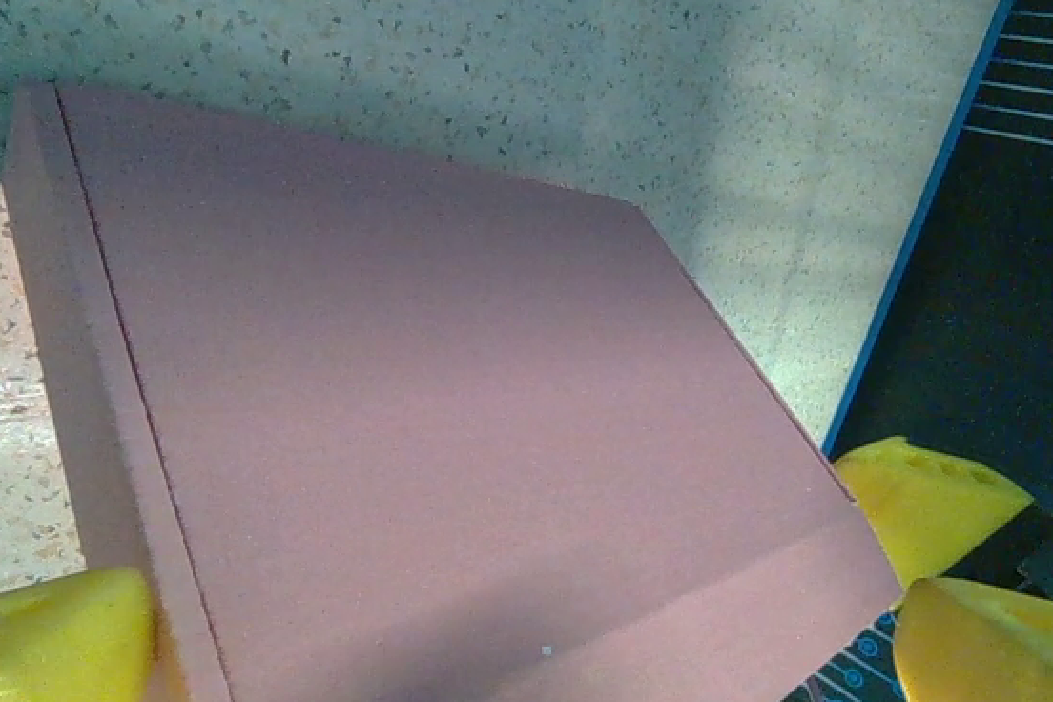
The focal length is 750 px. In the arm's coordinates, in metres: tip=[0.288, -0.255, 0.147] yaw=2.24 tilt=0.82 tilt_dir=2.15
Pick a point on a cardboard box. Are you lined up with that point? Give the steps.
Cardboard box: at (464, 502)
Where the gripper would land, going straight down: (333, 465)
Offset right in the picture ≈ 0.019 m
Offset up in the picture ≈ -0.013 m
Picture right, in the arm's axes = (cos(yaw), sin(yaw)) = (cos(2.24), sin(2.24)) = (-0.620, 0.784)
Picture up, in the arm's axes = (-sin(yaw), cos(yaw)) = (-0.784, -0.620)
Move = offset right × picture right + offset up × picture up = 0.019 × (-0.620, 0.784) + (-0.013) × (-0.784, -0.620) = (-0.002, 0.023) m
Target = tip + move = (0.288, -0.255) + (-0.002, 0.023) = (0.286, -0.232) m
Length of the move = √((-0.002)² + 0.023²) = 0.023 m
Lined up (within 0.02 m)? 0.023 ≥ 0.02, so no
